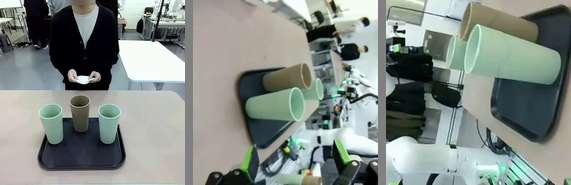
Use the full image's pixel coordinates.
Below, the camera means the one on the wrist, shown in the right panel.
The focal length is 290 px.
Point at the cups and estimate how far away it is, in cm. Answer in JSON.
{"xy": [510, 62], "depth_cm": 47.2}
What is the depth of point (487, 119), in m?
0.850
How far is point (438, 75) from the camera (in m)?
4.518
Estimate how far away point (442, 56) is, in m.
4.490
